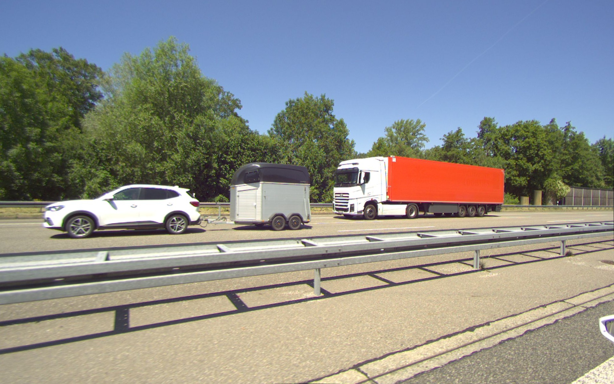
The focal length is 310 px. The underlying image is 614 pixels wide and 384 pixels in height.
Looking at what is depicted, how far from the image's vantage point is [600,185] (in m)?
72.5

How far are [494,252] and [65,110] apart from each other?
29797mm

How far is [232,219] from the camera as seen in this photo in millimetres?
11877

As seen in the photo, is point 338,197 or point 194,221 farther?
point 338,197

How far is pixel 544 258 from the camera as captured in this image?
7.68m

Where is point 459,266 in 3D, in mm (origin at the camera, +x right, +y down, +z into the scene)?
(3130, 1451, 6583)

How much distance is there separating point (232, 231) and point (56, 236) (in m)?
5.15

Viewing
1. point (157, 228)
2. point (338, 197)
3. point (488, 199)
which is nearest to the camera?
point (157, 228)

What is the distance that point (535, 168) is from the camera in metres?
49.5

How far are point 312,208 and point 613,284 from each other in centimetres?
966

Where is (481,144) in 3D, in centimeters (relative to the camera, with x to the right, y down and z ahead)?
(2793, -775, 5106)

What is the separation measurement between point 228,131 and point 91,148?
9.39m

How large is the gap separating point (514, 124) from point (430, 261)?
56.7 m

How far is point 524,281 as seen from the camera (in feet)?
18.4

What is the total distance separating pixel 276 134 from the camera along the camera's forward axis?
1229 inches

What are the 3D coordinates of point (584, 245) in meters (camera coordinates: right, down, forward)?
(8.63, 1.53, 9.87)

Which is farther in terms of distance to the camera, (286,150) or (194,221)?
(286,150)

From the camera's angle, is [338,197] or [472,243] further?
[338,197]

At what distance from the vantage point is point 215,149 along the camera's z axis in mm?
24076

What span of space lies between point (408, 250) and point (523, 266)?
3.50 metres

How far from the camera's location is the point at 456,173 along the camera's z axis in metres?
24.5

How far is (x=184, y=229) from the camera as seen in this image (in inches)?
458

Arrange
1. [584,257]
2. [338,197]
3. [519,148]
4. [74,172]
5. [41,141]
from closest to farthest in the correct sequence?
[584,257], [338,197], [41,141], [74,172], [519,148]
